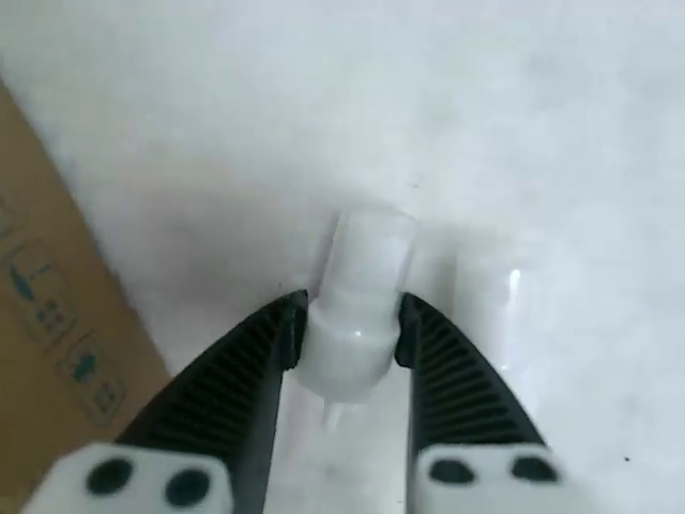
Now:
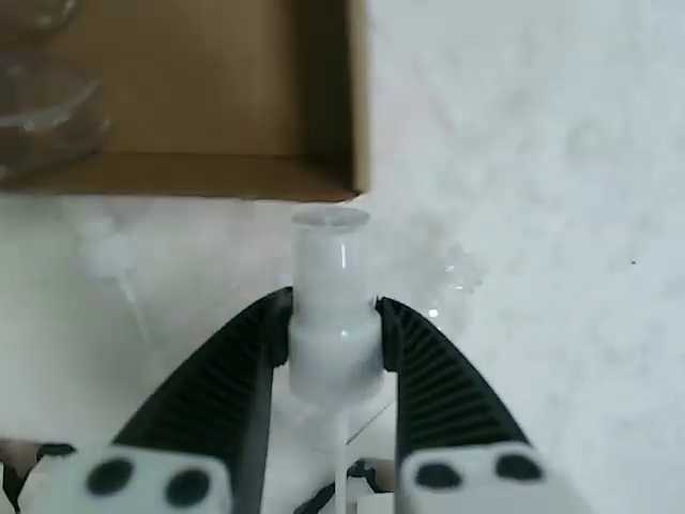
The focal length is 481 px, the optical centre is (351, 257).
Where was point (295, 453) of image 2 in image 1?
out of view
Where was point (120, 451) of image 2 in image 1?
on the gripper
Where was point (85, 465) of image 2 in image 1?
on the gripper
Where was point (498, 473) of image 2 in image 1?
on the gripper
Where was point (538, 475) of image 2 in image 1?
on the gripper
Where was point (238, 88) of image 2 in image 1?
out of view
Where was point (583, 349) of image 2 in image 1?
out of view
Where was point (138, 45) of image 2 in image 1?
out of view
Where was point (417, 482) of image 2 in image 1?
on the gripper
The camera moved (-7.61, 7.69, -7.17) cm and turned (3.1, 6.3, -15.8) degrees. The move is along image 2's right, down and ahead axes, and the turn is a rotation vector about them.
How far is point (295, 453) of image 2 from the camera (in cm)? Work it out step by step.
In image 1: out of view, so can't triangulate
Depth by eye ≈ 26.0 cm
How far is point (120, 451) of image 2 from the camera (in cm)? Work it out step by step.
In image 1: it moves with the camera, so can't triangulate
Depth by eye ≈ 7.9 cm
